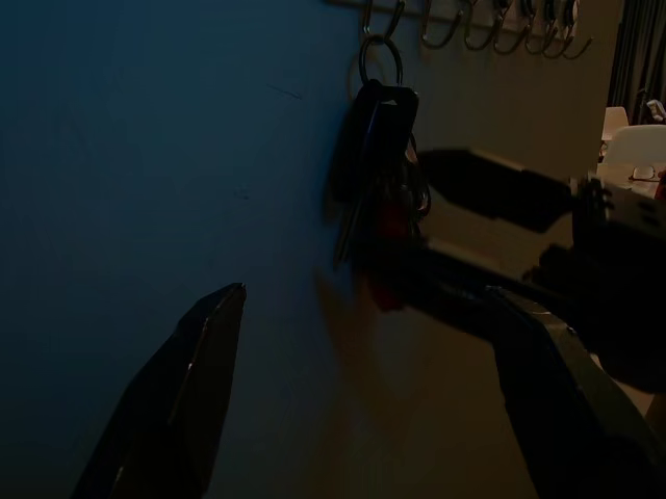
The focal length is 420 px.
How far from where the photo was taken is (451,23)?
0.211 metres

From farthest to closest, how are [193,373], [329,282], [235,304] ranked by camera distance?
[329,282]
[235,304]
[193,373]

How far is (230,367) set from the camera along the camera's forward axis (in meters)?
0.097

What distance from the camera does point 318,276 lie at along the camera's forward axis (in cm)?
18.3

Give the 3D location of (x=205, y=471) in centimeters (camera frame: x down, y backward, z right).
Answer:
(4.2, -7.7, -2.4)

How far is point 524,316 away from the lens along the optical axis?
85mm

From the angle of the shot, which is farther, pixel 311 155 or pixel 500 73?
pixel 500 73

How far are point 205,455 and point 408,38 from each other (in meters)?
0.190

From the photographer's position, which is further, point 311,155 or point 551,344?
point 311,155

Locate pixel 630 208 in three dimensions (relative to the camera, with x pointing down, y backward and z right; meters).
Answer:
(-0.016, -0.157, 0.113)

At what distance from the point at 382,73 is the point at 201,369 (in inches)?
6.28

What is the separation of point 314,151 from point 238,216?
0.045 m

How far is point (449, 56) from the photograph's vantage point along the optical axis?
21.8cm

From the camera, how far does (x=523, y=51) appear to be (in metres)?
0.276

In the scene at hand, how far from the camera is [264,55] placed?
0.139m

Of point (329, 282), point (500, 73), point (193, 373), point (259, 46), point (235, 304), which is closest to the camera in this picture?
point (193, 373)

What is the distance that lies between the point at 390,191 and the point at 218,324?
0.366 feet

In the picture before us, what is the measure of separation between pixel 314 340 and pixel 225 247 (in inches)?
2.65

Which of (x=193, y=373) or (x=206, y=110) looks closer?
(x=193, y=373)

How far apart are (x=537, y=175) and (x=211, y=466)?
0.171 m

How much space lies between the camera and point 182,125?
0.400 feet

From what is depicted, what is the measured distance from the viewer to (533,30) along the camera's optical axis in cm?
27.7

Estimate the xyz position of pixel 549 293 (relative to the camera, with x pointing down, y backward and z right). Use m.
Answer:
(0.017, -0.158, 0.083)
